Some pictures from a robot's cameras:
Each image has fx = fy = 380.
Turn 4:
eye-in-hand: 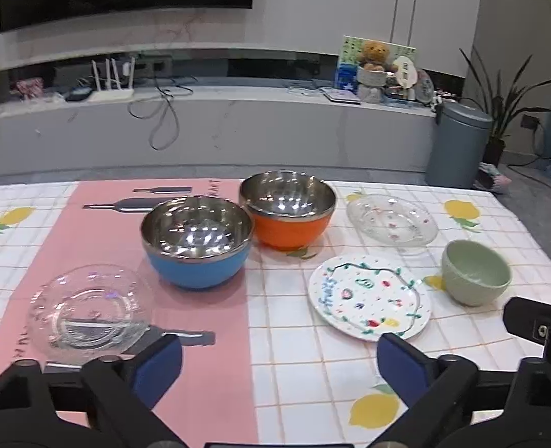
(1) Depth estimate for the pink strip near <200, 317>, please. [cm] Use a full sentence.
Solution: The camera sees the pink strip near <200, 317> at a depth of 40.2 cm.
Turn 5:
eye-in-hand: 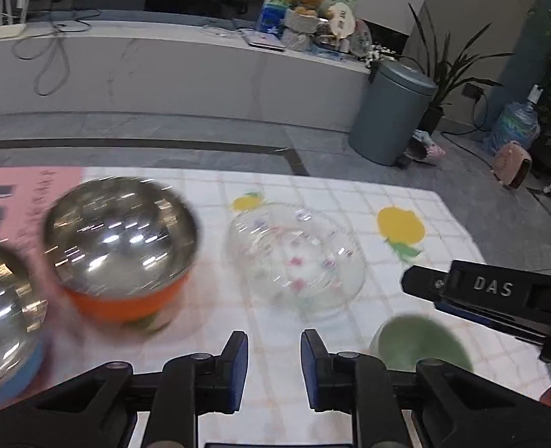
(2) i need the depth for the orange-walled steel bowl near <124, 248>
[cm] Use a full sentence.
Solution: The orange-walled steel bowl near <124, 248> lies at roughly 30.4 cm from the camera.
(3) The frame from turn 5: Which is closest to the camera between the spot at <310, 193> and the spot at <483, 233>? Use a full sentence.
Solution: From the camera's viewpoint, the closer of the spot at <310, 193> and the spot at <483, 233> is the spot at <310, 193>.
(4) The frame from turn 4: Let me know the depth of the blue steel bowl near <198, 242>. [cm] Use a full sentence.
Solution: Relative to the camera, the blue steel bowl near <198, 242> sits at a depth of 45.2 cm.
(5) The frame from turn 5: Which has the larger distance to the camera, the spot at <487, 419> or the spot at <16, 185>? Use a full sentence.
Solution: Given the spot at <487, 419> and the spot at <16, 185>, the farther one from the lens is the spot at <16, 185>.
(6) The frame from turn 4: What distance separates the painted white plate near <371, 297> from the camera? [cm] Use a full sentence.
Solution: The painted white plate near <371, 297> sits 44.5 cm from the camera.
